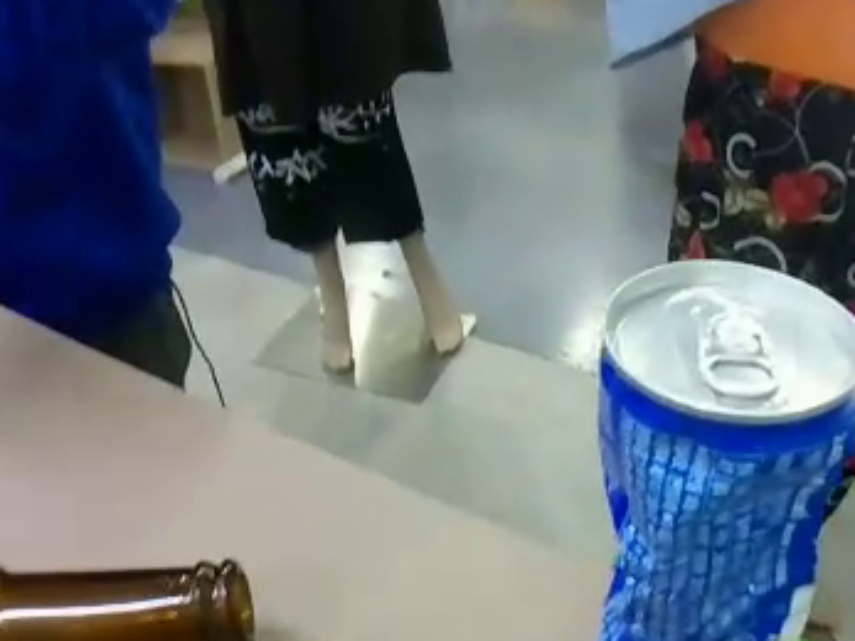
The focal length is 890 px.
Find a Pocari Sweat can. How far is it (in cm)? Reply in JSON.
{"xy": [718, 509], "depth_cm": 16.3}
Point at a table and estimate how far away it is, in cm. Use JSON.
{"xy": [410, 617], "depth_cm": 27.0}
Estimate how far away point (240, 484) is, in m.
0.314
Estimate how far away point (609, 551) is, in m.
1.426
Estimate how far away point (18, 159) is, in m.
0.531
